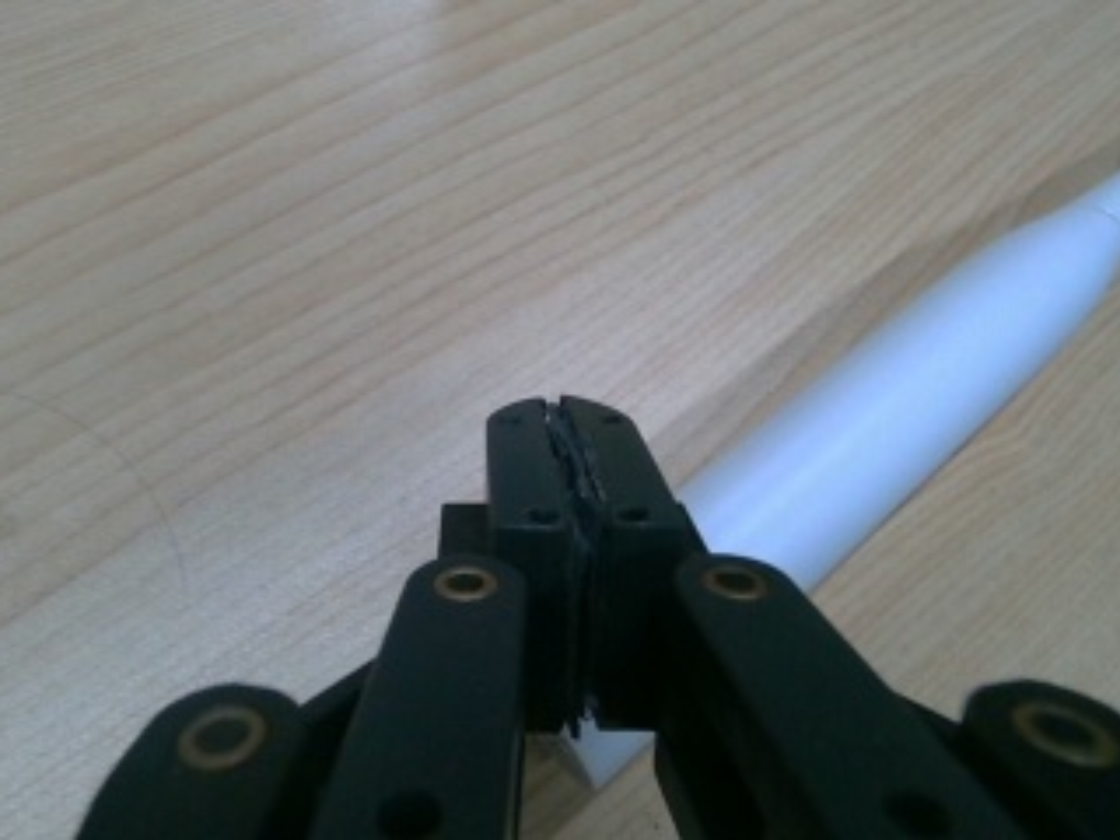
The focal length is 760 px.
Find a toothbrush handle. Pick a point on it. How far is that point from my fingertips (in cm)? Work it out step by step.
Where the fingertips would meet: at (537, 470), depth ~ 11.4 cm
Toothbrush handle: at (925, 393), depth ~ 13.9 cm
Ahead = object depth - fingertip depth = 13.9 - 11.4 = 2.5 cm
Right of the fingertips ~ 7.4 cm
Down from the fingertips ~ -1.2 cm
Straight-line distance = sqrt(ahead**2 + right**2 + down**2) = sqrt(2.5**2 + 7.4**2 + (-1.2)**2) = 7.9 cm
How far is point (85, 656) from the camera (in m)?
0.12
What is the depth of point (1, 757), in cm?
11.4
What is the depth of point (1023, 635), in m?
0.13
